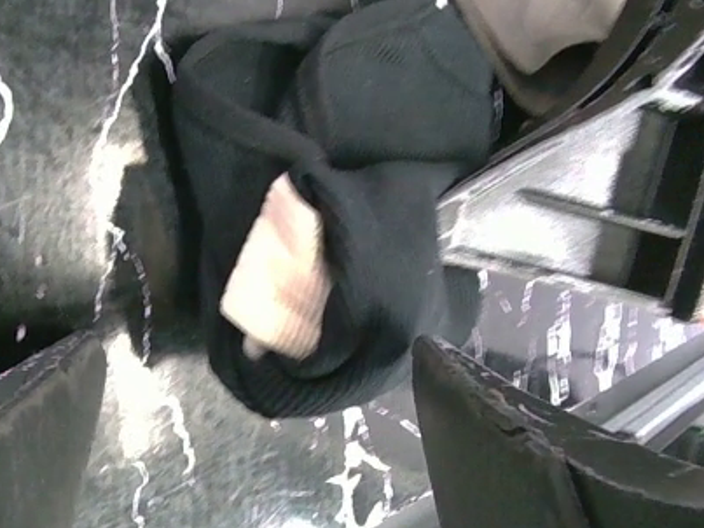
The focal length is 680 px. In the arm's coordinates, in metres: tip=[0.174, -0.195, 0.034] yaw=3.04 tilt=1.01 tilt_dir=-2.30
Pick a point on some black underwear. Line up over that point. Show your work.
Black underwear: pixel (374, 137)
Where the gripper would land: (243, 350)
Gap right in the picture: about 0.054 m
Gap up in the picture: about 0.051 m
Picture right, in the arm's axes = (cos(yaw), sin(yaw)) = (cos(3.04), sin(3.04)) = (-0.995, 0.101)
Picture up, in the arm's axes = (-sin(yaw), cos(yaw)) = (-0.101, -0.995)
Move = gap right * picture right + gap up * picture up = 0.054 * (-0.995, 0.101) + 0.051 * (-0.101, -0.995) = (-0.059, -0.045) m
New position = tip + move = (0.174, -0.195) + (-0.059, -0.045) = (0.115, -0.240) m
Length of the move = sqrt((-0.059)^2 + (-0.045)^2) = 0.074 m
Lined up already (within 0.02 m)? 0.074 >= 0.02, so no
